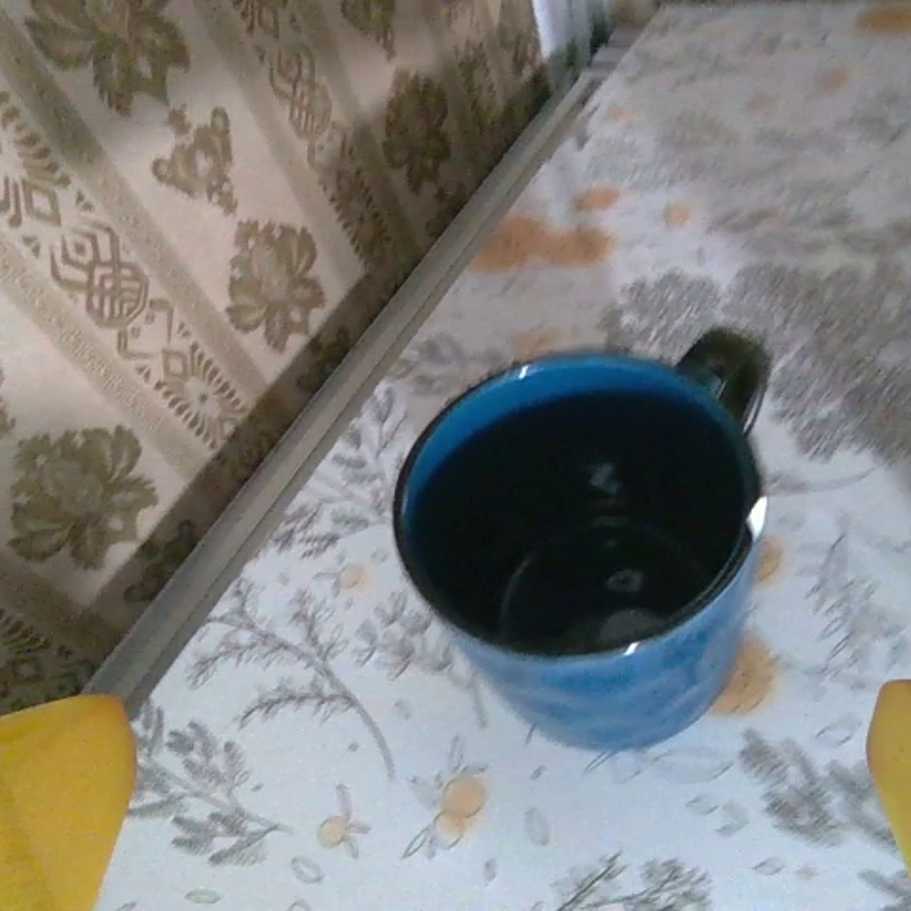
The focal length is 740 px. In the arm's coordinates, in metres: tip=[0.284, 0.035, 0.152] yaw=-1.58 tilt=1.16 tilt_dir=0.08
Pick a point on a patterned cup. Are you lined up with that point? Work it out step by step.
Patterned cup: pixel (581, 498)
Going straight down, the gripper lands at: (607, 905)
Gap right in the image ≈ 0.007 m, ignoring height (the point only appears left of the landing spot because of the viewpoint)
Gap up in the image ≈ 0.111 m
Image right, in the arm's axes = (cos(yaw), sin(yaw)) = (cos(-1.58), sin(-1.58)) = (-0.009, -1.000)
Image up, in the arm's axes = (-sin(yaw), cos(yaw)) = (1.000, -0.009)
Move = gap right * image right + gap up * image up = 0.007 * (-0.009, -1.000) + 0.111 * (1.000, -0.009) = (0.111, -0.008) m
Goal = tip + move = (0.284, 0.035) + (0.111, -0.008) = (0.395, 0.027) m
Length of the move = sqrt(0.111^2 + (-0.008)^2) = 0.111 m
Lined up (within 0.02 m)? 0.111 >= 0.02, so no
